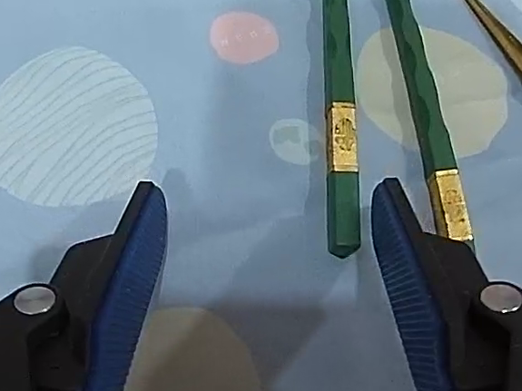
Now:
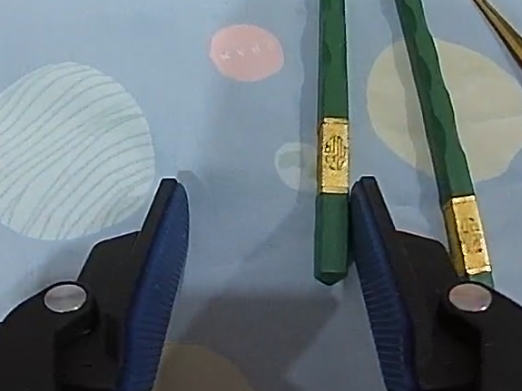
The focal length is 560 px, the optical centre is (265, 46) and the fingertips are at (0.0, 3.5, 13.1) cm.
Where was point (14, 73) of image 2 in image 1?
[23, 56]
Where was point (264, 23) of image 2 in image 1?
[260, 10]
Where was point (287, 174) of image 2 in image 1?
[282, 148]
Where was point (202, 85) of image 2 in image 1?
[203, 68]
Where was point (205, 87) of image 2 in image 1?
[205, 70]
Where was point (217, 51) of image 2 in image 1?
[216, 36]
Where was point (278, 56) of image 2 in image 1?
[273, 41]
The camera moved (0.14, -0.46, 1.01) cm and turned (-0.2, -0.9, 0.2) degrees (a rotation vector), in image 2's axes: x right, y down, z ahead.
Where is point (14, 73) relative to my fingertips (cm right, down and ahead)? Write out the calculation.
Match in image 1: (23, 56)
Lens distortion: too large to triangulate
Estimated depth ≈ 14.1 cm
Right of the camera ≈ -6.8 cm
Down from the camera ≈ 0.7 cm
From the fingertips = (right, down, depth) − fingertips = (-6.8, 0.7, 14.1) − (0.0, 3.5, 13.1) = (-6.8, -2.8, 1.0) cm
Between the fingers? no
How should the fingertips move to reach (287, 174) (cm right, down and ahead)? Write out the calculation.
Match in image 1: (282, 148)
Lens distortion: small
Without the rotation = (282, 148) rotated by (0.2, 0.9, -0.2) degrees = (291, 146)
Disparity in y = 146 − 174 = -28 px
Pixels from centre = 146 − 46 = 100 px
Depth = (focal length × move down − pixels from centre × move ahead) ÷ disparity = (560 × (-0.46) − 100 × 1.01) ÷ (-28) = (-257.6 − 101) ÷ (-28) = -358.6 ÷ (-28) = 12.8 cm
Right of the camera = (x − centre x) × depth ÷ focal length = (287 − 265) × 12.8 ÷ 560 = 0.5 cm
Down from the camera = (y − centre y) × depth ÷ focal length = (174 − 46) × 12.8 ÷ 560 = 2.9 cm
From the fingertips = (right, down, depth) − fingertips = (0.5, 2.9, 12.8) − (0.0, 3.5, 13.1) = (0.5, -0.6, -0.3) cm
Between the fingers? yes
